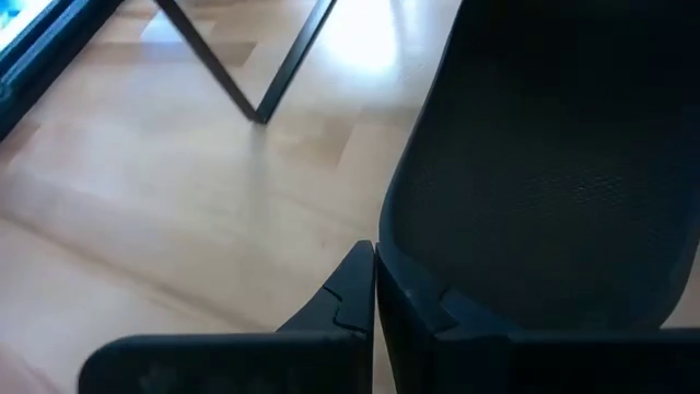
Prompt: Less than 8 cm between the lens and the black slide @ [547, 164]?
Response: no

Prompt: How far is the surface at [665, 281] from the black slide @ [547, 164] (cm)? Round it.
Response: 5

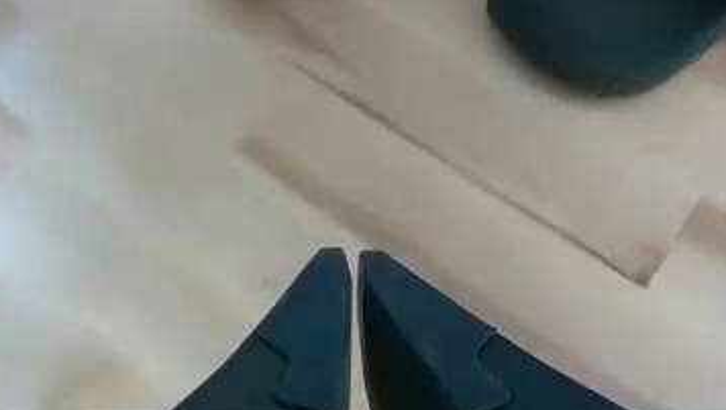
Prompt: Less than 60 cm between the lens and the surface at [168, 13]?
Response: yes

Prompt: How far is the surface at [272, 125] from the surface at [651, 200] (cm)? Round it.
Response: 14

